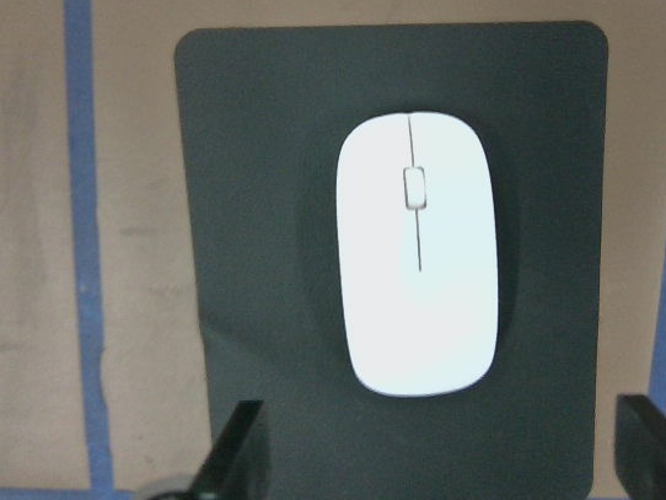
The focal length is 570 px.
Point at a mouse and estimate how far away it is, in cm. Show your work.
Pixel: (415, 232)
Endpoints: (409, 113), (425, 394)
Apparent size = √((425 - 409)² + (394 - 113)²) = 281 px
True size ≈ 10.9 cm
Depth = focal length × true size / apparent size = 570 × 10.9 / 281 = 22.1 cm
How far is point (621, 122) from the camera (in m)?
0.226
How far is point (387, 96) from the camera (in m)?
0.220
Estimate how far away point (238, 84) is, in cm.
21.6
